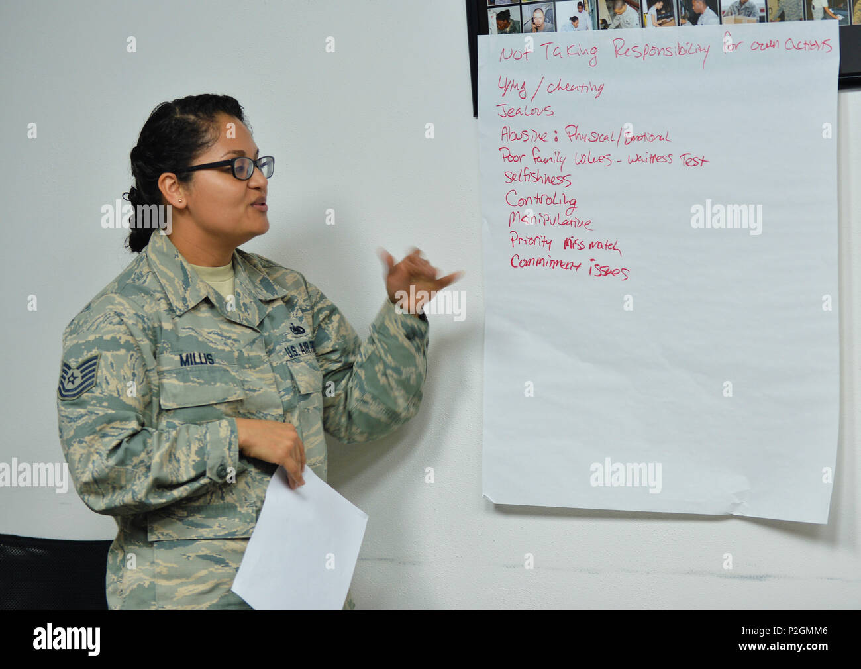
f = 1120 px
Operator: What's the camera's distance to the large white flip chart paper?
Robot: Roughly 1.96 m from the viewpoint.
Operator: What is the Euclidean distance between the black eyeglasses at (238, 166) and the uniform chest pocket at (199, 387)?
Robot: That's roughly 0.36 m.
Operator: Guess how far the uniform chest pocket at (199, 387) is from the lens.
Robot: The uniform chest pocket at (199, 387) sits about 1.71 m away.
Operator: What is the distance between the camera and the woman?
Robot: The depth is 1.74 m.
Operator: Work out how far the black eyeglasses is from the camera's viewpoint.
Robot: The camera is 1.78 m from the black eyeglasses.
Operator: Give an estimate of the distance between point (652, 564) and the woman at (215, 367).
Robot: Around 0.85 m, point to point.
Operator: Quick one: depth of point (804, 546)?
Robot: Around 1.95 m.
